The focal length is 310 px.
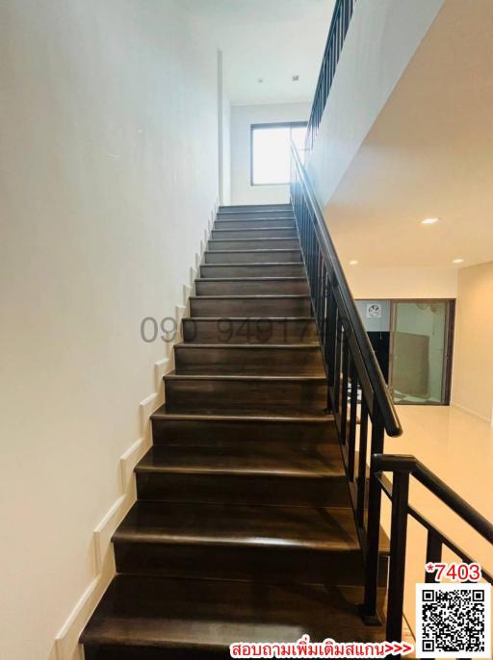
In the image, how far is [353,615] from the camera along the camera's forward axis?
1.26 m

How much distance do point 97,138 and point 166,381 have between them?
4.81 ft

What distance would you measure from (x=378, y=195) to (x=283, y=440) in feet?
6.34

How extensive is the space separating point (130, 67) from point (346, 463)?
2.47 m

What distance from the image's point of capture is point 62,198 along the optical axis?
1151 mm

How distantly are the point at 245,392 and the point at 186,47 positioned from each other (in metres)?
3.47

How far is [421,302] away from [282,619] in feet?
20.4

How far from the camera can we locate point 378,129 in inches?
60.4

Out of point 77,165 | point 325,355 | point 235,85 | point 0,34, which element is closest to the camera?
point 0,34

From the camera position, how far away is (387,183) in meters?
2.15

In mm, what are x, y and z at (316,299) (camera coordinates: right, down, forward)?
(538, -234, 2398)

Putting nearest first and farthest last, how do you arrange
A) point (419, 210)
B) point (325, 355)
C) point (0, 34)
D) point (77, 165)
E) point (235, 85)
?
1. point (0, 34)
2. point (77, 165)
3. point (325, 355)
4. point (419, 210)
5. point (235, 85)

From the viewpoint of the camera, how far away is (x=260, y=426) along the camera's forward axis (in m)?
1.92

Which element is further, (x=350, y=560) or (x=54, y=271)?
(x=350, y=560)

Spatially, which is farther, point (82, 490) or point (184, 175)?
point (184, 175)

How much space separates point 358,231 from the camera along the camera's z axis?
3426 millimetres

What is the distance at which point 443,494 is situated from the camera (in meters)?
0.98

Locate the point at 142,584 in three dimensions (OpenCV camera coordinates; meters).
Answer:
(-0.48, 1.16, 1.42)

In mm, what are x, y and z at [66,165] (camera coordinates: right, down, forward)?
(-683, -628, 1183)

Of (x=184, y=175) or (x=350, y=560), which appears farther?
(x=184, y=175)

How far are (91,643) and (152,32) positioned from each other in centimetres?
341

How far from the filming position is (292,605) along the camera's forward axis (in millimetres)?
1308

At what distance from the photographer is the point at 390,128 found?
4.95ft
